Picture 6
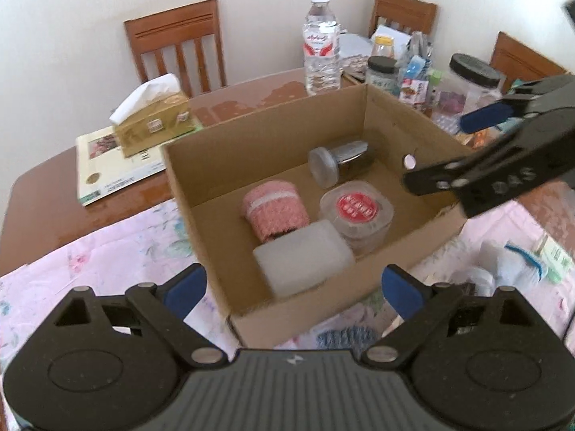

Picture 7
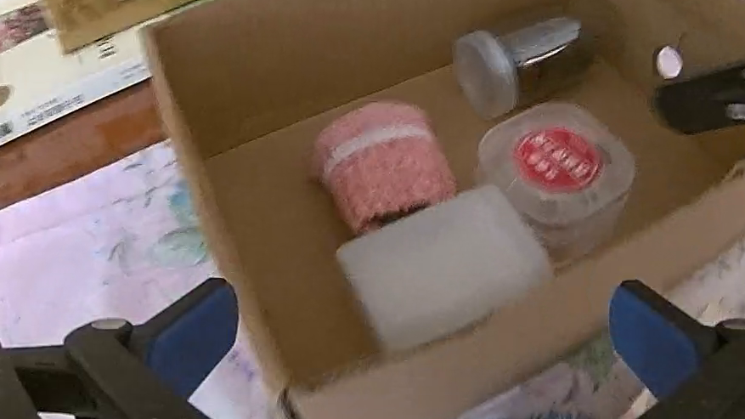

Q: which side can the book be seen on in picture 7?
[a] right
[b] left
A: [b] left
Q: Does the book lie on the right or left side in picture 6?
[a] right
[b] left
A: [b] left
